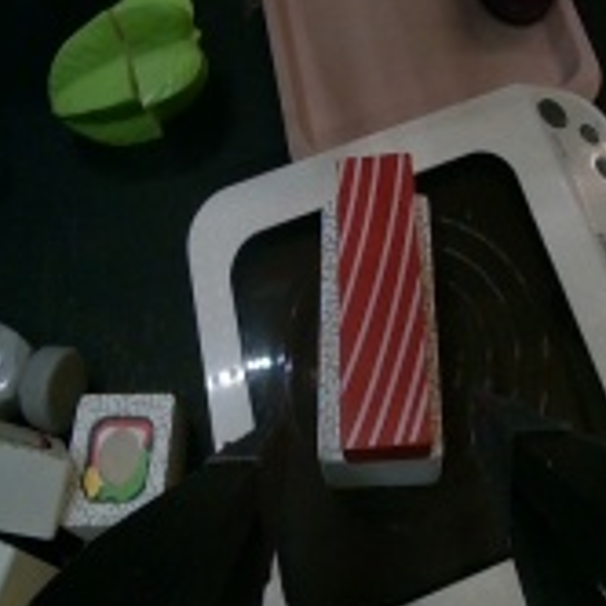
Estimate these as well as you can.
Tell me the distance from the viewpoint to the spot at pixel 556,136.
8.6 inches
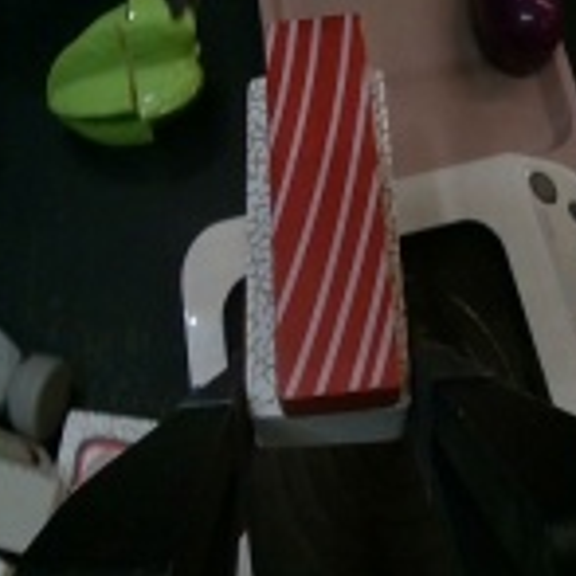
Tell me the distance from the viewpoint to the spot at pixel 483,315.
8.9 inches
